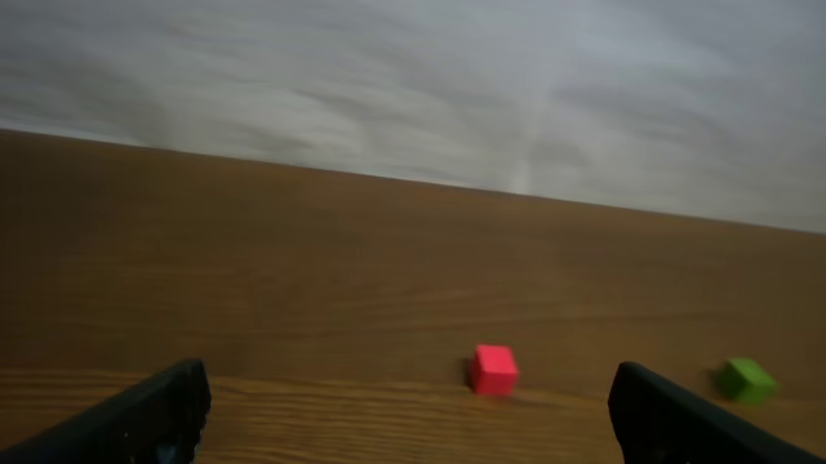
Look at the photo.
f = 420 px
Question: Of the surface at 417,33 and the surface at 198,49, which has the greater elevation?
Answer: the surface at 417,33

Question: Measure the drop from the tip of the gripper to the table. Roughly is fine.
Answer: approximately 0.17 m

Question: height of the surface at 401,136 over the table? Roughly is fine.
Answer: approximately 0.07 m

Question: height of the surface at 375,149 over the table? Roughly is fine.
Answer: approximately 0.04 m

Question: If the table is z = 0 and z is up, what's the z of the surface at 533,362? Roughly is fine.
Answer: approximately 0.00 m

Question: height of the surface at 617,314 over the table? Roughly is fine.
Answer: approximately 0.00 m

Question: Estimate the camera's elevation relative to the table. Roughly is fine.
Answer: approximately 0.25 m

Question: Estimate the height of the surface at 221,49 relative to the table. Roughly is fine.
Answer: approximately 0.15 m

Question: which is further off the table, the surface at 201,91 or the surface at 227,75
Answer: the surface at 227,75

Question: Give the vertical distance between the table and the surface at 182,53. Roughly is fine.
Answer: approximately 0.14 m

